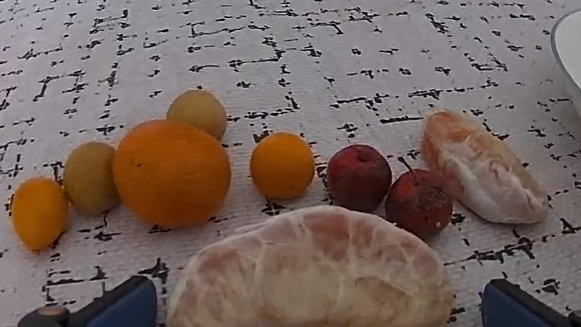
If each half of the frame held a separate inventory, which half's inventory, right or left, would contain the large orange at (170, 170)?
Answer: left
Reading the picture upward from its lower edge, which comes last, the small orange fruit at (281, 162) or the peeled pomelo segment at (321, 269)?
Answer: the small orange fruit
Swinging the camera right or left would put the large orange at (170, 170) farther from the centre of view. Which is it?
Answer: right
